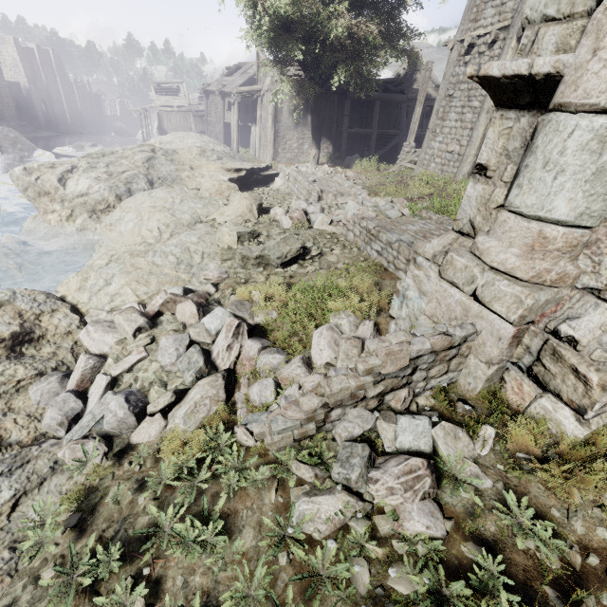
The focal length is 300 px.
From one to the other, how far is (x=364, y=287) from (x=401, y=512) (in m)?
3.10

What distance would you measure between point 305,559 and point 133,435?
2443 mm

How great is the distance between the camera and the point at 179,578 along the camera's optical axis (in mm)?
2105

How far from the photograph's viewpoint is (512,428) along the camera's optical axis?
2.67m

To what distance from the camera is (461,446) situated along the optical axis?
2537 millimetres

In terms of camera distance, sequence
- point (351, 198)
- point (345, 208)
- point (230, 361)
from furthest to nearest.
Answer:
1. point (351, 198)
2. point (345, 208)
3. point (230, 361)

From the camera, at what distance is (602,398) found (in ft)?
7.39

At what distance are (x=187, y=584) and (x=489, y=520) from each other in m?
2.16

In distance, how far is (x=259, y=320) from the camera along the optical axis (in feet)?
14.9

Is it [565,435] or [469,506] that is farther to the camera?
[565,435]

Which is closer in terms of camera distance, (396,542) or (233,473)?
(396,542)

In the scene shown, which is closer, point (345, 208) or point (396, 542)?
point (396, 542)

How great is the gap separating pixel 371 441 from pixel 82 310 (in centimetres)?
532

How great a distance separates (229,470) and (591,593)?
2556 millimetres

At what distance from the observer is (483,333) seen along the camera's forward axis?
9.21 feet

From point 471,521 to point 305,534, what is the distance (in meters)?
1.19

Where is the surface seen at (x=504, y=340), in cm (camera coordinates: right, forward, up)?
(175, 264, -32)

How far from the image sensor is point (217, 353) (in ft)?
12.4

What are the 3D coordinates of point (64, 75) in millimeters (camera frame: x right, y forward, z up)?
(-46949, 59500, 44718)

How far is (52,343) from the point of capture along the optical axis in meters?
4.78

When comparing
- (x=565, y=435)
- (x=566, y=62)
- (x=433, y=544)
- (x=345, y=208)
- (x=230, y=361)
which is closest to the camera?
(x=433, y=544)

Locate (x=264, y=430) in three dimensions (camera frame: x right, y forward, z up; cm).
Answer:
(-35, 272, -114)

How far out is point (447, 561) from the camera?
199 cm
